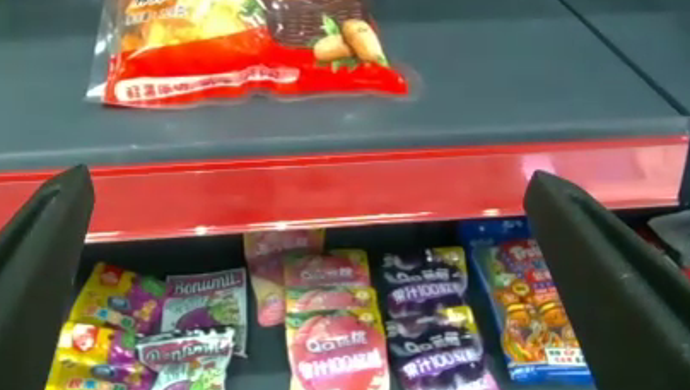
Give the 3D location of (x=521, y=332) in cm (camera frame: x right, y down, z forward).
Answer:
(20.4, 16.3, 69.7)

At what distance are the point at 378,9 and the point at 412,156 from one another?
6.80 inches

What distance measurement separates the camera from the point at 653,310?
0.304 ft

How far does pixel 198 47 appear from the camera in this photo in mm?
312

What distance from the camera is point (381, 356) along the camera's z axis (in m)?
0.66

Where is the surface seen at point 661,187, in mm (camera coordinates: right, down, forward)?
(179, -4, 353)

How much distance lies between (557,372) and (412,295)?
183 mm

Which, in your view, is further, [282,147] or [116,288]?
[116,288]

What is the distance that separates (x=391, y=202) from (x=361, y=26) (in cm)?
10.2

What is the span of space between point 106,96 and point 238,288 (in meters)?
0.45

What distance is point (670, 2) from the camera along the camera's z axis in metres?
0.48

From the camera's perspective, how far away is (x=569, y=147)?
13.16 inches

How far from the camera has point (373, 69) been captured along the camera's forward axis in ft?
1.11

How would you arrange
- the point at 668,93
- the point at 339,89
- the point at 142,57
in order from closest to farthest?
the point at 142,57
the point at 339,89
the point at 668,93

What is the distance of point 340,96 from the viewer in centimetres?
33.7

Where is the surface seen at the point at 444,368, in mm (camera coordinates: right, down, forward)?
(112, 200, 669)

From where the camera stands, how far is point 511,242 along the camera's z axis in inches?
31.11

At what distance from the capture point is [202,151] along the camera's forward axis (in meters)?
0.29

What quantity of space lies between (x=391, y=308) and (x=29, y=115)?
521 mm

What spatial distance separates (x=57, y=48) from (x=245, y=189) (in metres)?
0.18

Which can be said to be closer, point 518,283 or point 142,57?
point 142,57

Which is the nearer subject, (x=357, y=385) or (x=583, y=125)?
(x=583, y=125)

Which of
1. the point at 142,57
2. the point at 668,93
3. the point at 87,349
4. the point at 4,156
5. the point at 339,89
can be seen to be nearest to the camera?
the point at 4,156
